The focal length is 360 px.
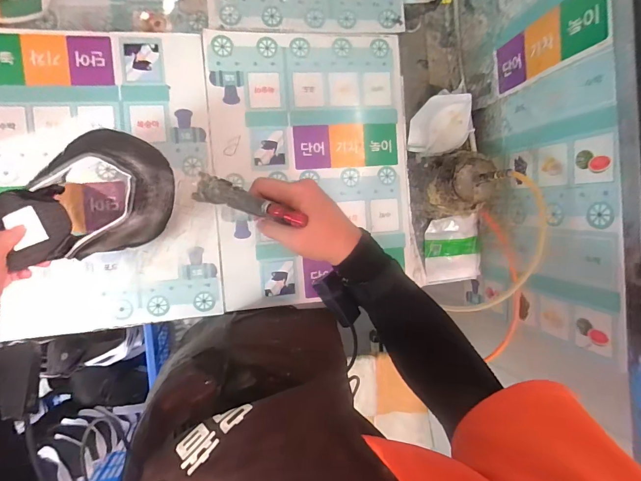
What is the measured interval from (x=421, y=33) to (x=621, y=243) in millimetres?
553

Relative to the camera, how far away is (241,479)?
0.297 meters

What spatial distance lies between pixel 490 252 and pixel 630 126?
352 mm

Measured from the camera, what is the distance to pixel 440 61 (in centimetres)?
76.9

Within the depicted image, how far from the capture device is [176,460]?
0.320 metres

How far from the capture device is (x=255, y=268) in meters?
0.707

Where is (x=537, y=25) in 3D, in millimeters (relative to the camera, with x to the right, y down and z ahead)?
(364, -360, 600)

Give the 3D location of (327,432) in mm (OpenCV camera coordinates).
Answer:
(6, 156, 291)

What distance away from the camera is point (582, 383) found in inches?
23.08

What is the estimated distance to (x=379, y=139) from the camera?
744 millimetres

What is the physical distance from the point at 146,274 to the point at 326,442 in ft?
1.704

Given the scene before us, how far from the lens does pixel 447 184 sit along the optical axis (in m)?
0.672

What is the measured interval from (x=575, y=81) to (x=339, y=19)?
0.439 metres

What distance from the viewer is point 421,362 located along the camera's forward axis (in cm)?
44.1

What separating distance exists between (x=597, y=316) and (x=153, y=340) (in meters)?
1.053

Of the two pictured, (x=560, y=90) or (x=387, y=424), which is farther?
(x=387, y=424)

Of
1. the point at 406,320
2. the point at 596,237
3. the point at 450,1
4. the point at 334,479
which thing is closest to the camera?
the point at 334,479

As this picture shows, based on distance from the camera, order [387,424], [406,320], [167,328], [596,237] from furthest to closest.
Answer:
1. [167,328]
2. [387,424]
3. [596,237]
4. [406,320]

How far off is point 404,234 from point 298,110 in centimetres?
33.3

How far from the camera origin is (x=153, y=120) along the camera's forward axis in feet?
2.182

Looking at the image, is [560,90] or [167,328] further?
[167,328]

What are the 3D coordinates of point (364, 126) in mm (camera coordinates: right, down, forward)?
(91, -233, 736)

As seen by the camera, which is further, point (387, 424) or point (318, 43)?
point (387, 424)
